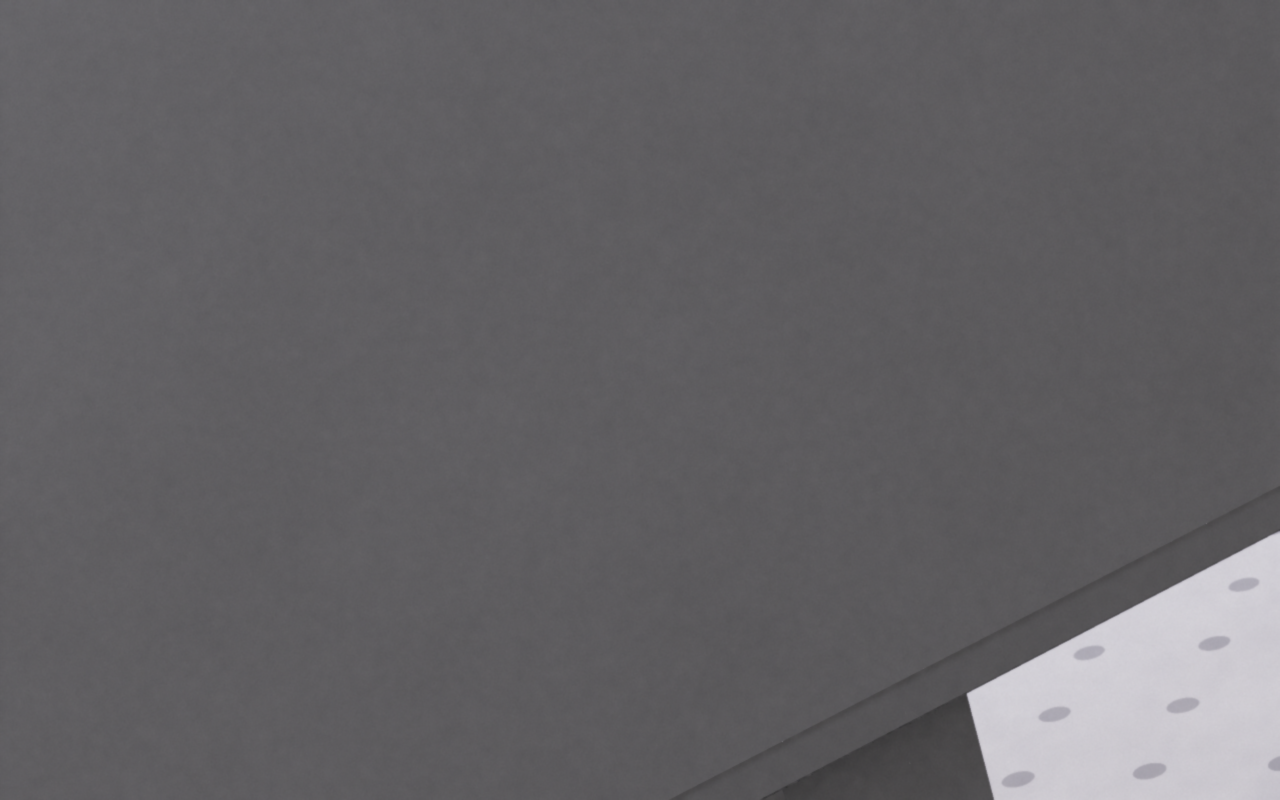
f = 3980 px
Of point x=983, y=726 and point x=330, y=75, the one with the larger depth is point x=983, y=726.
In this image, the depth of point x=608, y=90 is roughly 0.874 m.
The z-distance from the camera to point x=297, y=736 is 0.862 m.
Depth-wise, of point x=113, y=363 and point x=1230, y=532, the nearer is point x=113, y=363.
